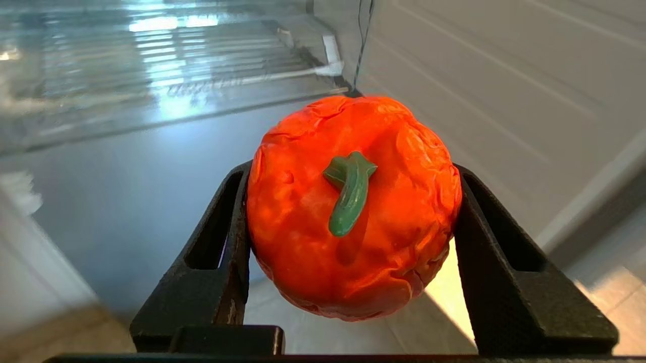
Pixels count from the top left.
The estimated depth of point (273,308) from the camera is 108.3 centimetres.
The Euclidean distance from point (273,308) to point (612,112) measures 103.1 centimetres.
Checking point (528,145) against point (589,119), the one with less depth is point (589,119).
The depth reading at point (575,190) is 28.9 centimetres.
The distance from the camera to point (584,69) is 26.0 centimetres.
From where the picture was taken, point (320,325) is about 108.2 centimetres away.
